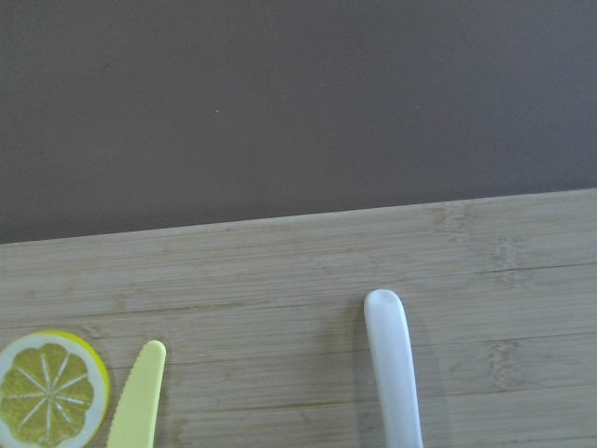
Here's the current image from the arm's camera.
Along the camera's viewing axis, the spot at 40,210 is 0.225 m out.
Seen from the camera, the spot at 453,277 lies at a depth of 0.198 m.
The range from the camera to the spot at 301,101 is 0.221 m.
The z-distance from the camera to the spot at 228,181 is 0.220 m.
The spot at 166,235 sits 0.204 m from the camera.
